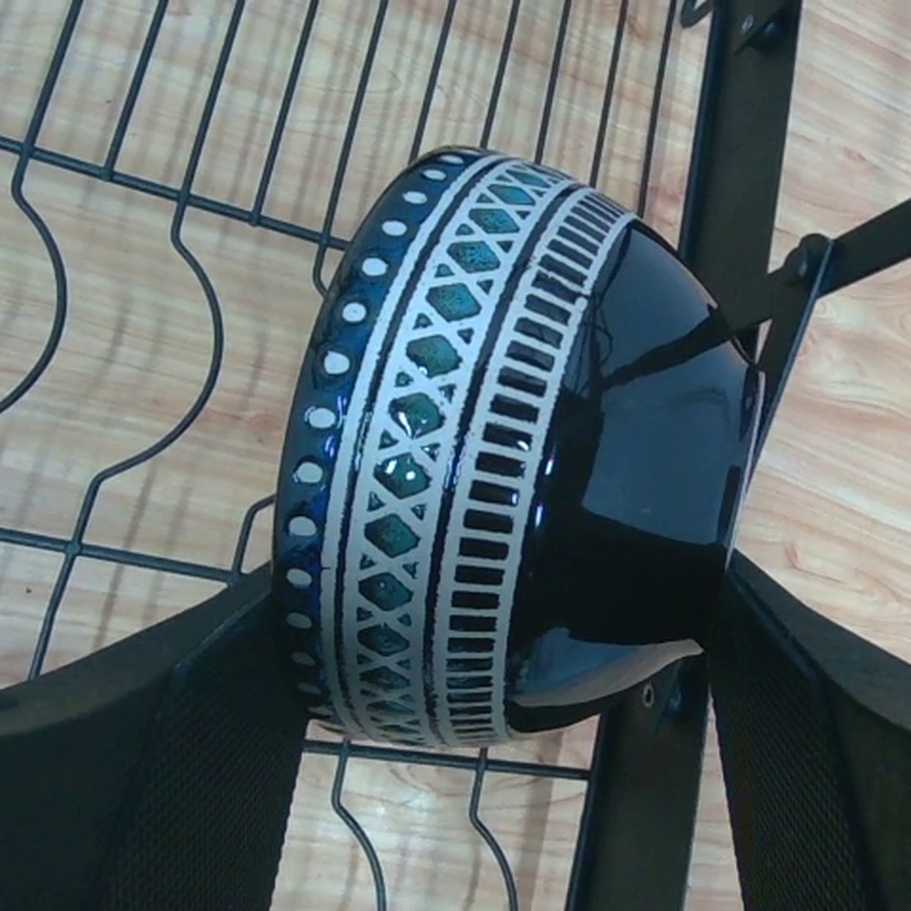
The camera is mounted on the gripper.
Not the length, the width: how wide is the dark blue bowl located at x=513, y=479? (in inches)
2.7 in.
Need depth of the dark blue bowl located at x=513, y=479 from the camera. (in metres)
0.105 m.
